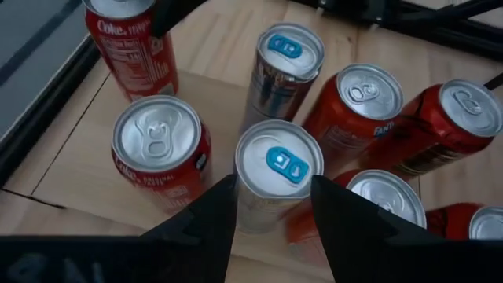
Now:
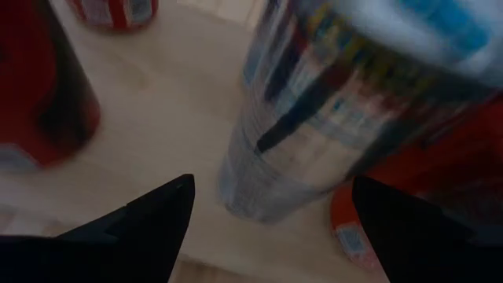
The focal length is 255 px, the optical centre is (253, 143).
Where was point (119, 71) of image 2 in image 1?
hidden
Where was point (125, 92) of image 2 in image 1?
hidden
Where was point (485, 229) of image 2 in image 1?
on the gripper
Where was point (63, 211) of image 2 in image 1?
[143, 222]
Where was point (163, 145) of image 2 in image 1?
hidden
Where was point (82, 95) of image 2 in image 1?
hidden
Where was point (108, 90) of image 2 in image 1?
hidden
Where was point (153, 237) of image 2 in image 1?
on the gripper
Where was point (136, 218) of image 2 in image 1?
on the gripper
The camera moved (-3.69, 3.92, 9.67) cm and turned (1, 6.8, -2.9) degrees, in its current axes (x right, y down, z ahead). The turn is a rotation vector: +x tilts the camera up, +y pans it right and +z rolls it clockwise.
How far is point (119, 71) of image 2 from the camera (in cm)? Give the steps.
Same point in image 1: hidden, so can't triangulate
Depth by eye ≈ 19.0 cm
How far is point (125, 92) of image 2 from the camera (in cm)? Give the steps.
Same point in image 1: hidden, so can't triangulate
Depth by eye ≈ 18.3 cm
